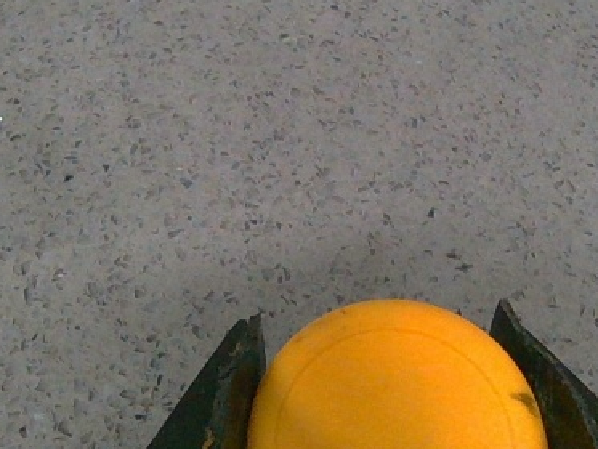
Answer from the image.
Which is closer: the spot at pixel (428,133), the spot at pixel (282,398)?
the spot at pixel (282,398)
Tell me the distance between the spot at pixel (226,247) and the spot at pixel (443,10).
12 centimetres
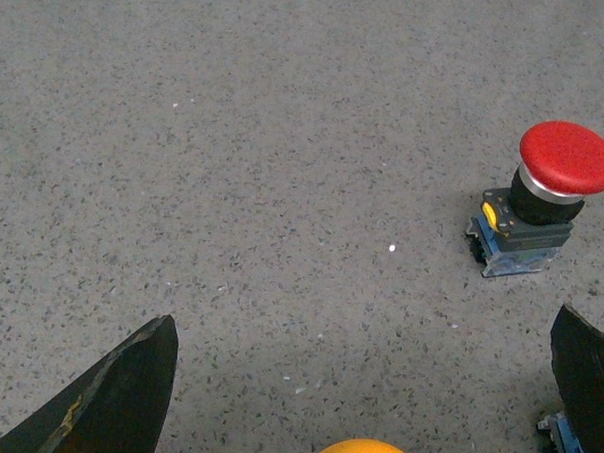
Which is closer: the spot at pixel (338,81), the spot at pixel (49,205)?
the spot at pixel (49,205)
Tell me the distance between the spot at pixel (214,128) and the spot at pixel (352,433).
20 centimetres
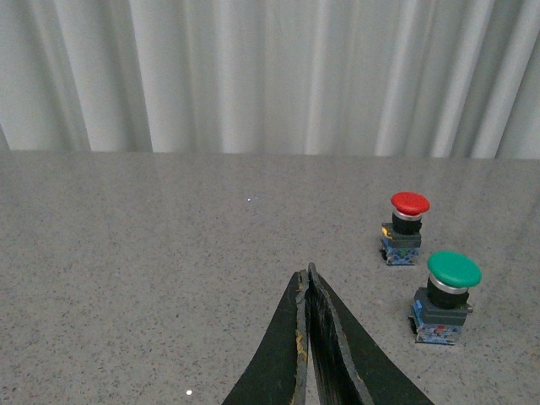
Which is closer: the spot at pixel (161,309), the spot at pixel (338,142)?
the spot at pixel (161,309)
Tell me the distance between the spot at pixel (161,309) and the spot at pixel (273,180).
31 centimetres
